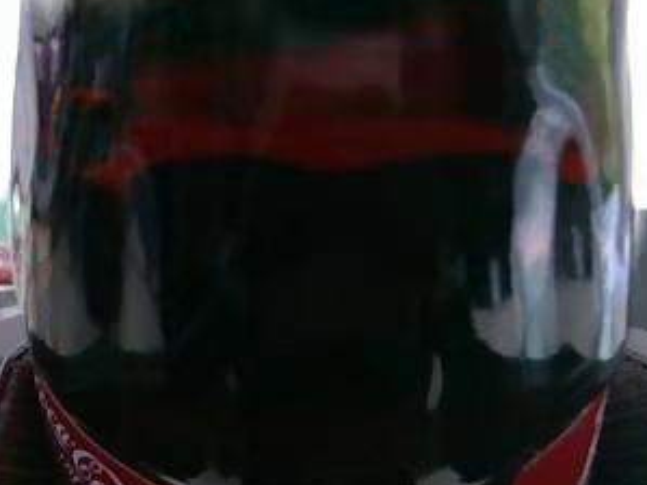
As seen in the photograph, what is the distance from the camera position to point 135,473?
0.06m

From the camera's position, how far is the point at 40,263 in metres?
0.06

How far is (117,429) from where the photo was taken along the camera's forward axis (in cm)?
6.1

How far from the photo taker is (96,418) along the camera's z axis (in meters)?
0.06

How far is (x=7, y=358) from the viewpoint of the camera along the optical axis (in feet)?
0.24

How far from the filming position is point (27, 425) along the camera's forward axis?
0.229 ft

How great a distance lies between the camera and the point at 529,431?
63mm

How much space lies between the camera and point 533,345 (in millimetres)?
61

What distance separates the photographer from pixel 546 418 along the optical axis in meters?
0.06
